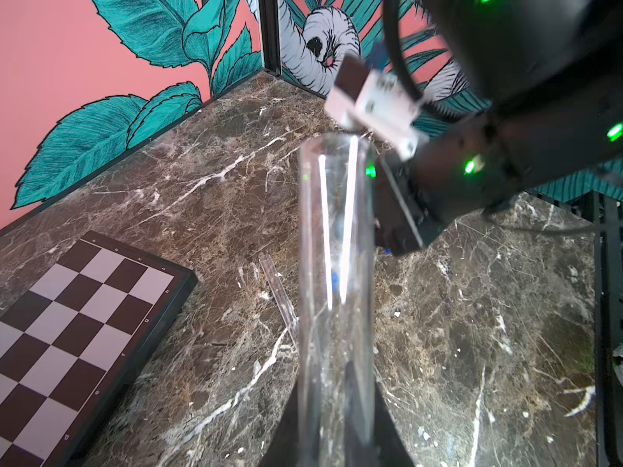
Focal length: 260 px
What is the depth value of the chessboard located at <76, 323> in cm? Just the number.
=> 28.4
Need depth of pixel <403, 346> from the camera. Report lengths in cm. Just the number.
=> 30.7
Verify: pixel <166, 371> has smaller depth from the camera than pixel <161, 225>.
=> yes
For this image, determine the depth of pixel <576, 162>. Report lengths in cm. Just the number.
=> 12.2
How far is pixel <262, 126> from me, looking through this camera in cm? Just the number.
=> 50.6
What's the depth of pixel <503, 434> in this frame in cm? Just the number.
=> 26.4
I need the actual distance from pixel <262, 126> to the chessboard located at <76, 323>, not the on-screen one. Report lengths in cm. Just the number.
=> 38.4
